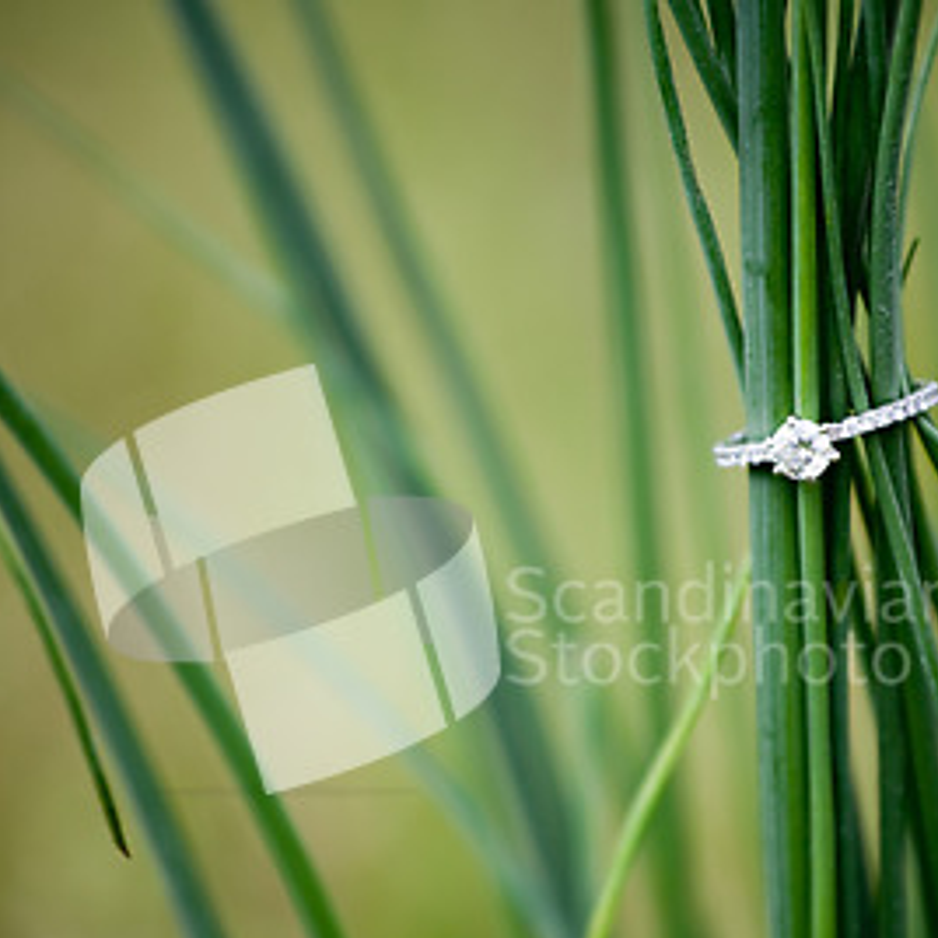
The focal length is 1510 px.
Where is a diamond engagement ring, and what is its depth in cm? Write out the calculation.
Pixel: (817, 439)
Endpoints: (715, 463), (936, 400)
Size in pixels = sqrt((936 - 715)^2 + (463 - 400)^2) = 230 px
Physical size ≈ 1.9 cm
Distance = focal length * physical size / size in pixels = 1510 * 1.9 / 230 = 12.5 cm
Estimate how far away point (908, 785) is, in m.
0.144
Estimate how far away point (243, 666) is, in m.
0.189
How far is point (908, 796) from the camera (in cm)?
14.4
